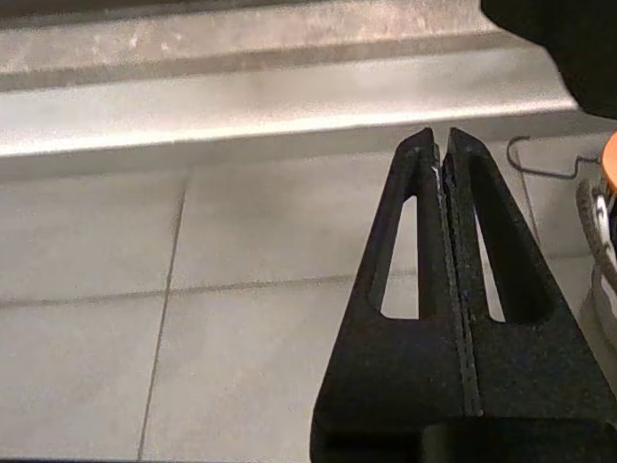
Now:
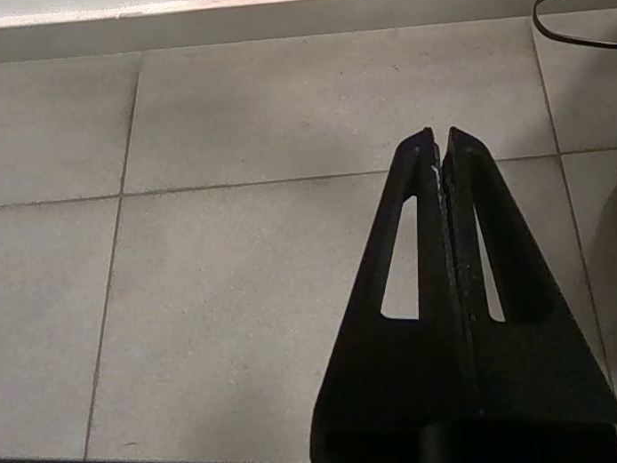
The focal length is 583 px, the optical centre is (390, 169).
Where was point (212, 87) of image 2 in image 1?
[248, 200]
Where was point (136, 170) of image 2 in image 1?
[181, 269]
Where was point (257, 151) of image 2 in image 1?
[284, 255]
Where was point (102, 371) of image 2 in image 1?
[145, 447]
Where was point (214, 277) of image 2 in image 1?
[246, 364]
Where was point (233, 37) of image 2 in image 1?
[266, 158]
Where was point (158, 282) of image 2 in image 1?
[197, 368]
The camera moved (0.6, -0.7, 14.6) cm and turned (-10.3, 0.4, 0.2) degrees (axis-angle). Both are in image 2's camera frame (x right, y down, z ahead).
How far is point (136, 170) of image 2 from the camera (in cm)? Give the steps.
Same point in image 1: (181, 269)
Lens distortion: small
With the camera's turn undone = (181, 269) rotated by (10.3, -0.4, -0.2) degrees = (180, 164)
Parallax in x = 180 - 136 = 44 px
Pixels from centre = 180 - 390 = -210 px
Depth = (focal length * move right - pixels from centre * move ahead) / parallax = (583 * 0.6 - (-210) * 14.6) / 44 = (349.8 - (-3066)) / 44 = 3415.8 / 44 = 77.6 cm
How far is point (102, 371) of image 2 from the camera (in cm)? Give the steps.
Same point in image 1: (145, 447)
Lens distortion: small
With the camera's turn undone = (145, 447) rotated by (10.3, -0.4, -0.2) degrees = (157, 329)
Parallax in x = 157 - 102 = 55 px
Pixels from centre = 157 - 390 = -233 px
Depth = (focal length * move right - pixels from centre * move ahead) / parallax = (583 * 0.6 - (-233) * 14.6) / 55 = (349.8 - (-3401.8)) / 55 = 3751.6 / 55 = 68.2 cm
